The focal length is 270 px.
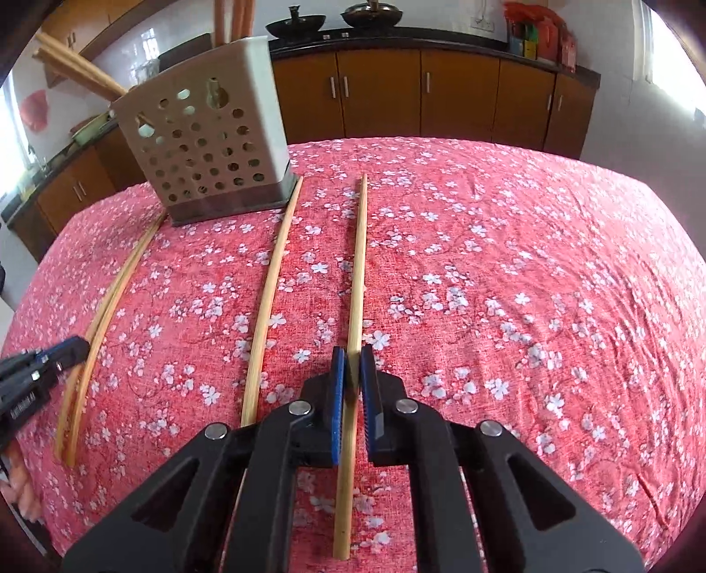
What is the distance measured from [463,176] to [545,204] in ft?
0.286

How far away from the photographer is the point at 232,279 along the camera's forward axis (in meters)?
0.170

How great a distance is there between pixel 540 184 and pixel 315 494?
12.88 inches

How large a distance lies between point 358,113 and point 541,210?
1.186m

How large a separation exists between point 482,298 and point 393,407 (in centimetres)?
10.1

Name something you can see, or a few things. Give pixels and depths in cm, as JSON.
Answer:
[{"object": "chopstick", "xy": [358, 264], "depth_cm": 16.4}]

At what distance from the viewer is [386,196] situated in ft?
0.707

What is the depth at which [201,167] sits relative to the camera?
180mm

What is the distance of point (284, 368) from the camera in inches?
5.08

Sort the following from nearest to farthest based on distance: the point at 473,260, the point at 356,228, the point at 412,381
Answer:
1. the point at 412,381
2. the point at 473,260
3. the point at 356,228

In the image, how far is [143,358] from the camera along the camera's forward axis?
0.134 meters

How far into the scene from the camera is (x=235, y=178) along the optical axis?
19.3 cm

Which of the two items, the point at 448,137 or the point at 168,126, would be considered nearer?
the point at 168,126

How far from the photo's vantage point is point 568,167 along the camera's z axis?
0.862 ft

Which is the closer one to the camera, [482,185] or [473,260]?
[473,260]

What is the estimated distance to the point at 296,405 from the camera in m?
0.074

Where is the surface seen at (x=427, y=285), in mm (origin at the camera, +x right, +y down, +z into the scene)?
(44, -1, 155)

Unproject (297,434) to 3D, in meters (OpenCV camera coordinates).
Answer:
(-0.015, 0.041, 0.066)
